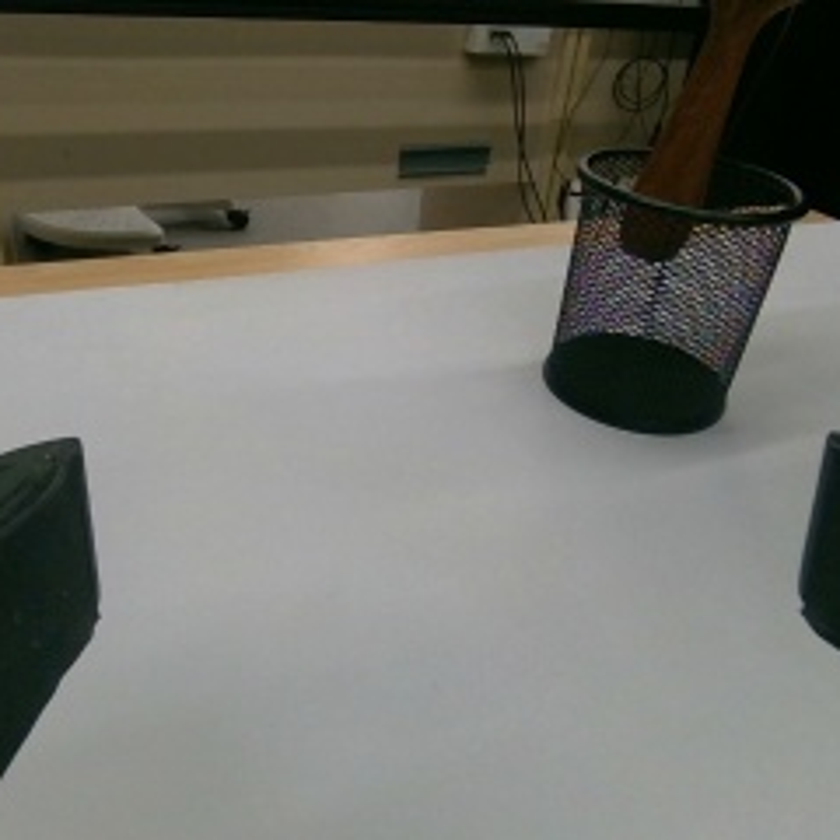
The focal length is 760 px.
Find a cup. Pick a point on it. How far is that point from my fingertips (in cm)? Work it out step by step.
Where the fingertips would meet: at (433, 470), depth ≈ 11.4 cm
Cup: at (659, 313), depth ≈ 29.8 cm
Forward = object depth − fingertip depth = 29.8 − 11.4 = 18.4 cm
Right of the fingertips ≈ 10.5 cm
Down from the fingertips ≈ -5.0 cm
Distance = √(forward² + right² + down²) = √(18.4² + 10.5² + (-5.0)²) = 21.8 cm
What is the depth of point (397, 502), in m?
0.275
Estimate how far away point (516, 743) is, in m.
0.196
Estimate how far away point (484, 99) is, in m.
1.548
